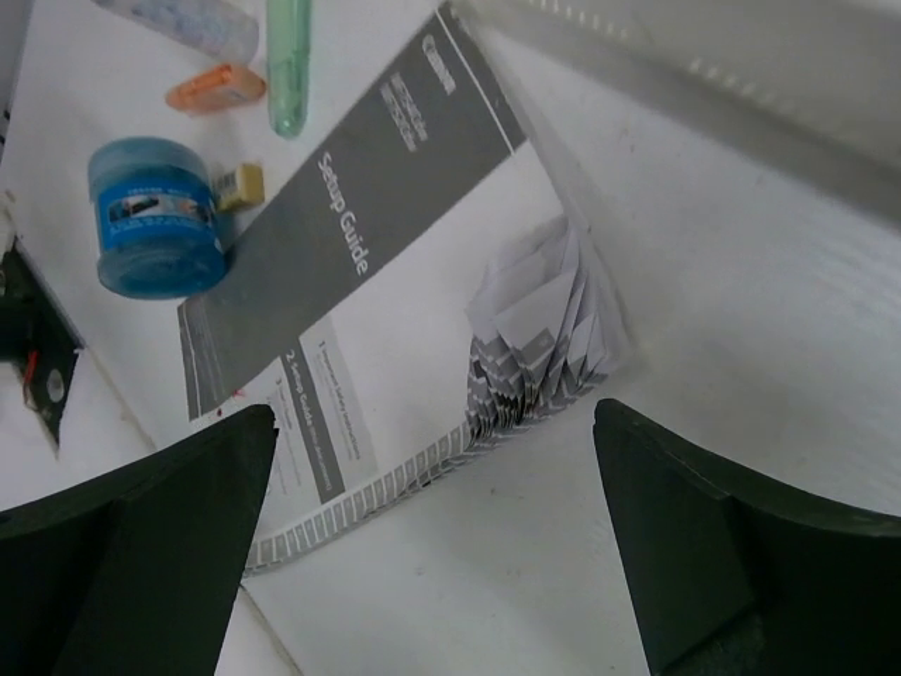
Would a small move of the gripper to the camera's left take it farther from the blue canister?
no
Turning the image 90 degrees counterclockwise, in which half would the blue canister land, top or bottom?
bottom
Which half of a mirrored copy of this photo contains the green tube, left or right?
right
